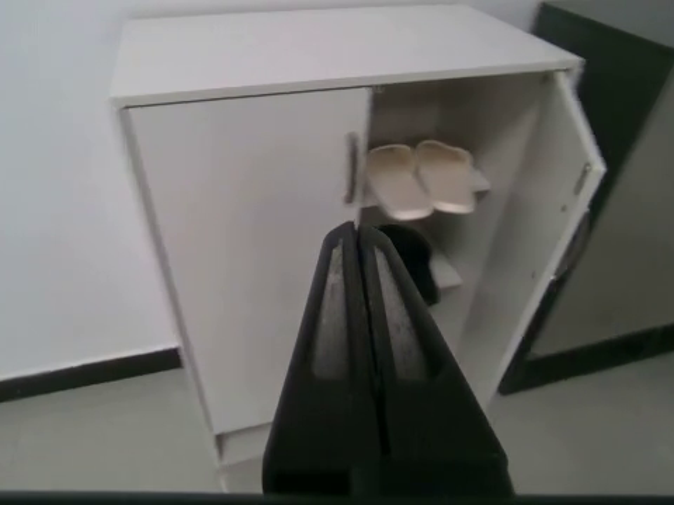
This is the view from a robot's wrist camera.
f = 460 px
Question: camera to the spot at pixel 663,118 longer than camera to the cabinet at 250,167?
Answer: Yep

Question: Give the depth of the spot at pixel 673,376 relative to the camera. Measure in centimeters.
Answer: It's roughly 105.4 centimeters from the lens.

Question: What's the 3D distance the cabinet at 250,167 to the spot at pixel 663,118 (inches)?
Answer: I get 19.8 inches.

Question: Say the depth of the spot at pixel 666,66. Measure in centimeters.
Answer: It's roughly 52.8 centimeters from the lens.

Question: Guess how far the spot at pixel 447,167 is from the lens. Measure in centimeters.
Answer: It's about 62.6 centimeters away.

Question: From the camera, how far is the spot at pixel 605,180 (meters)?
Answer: 0.618 meters from the camera.

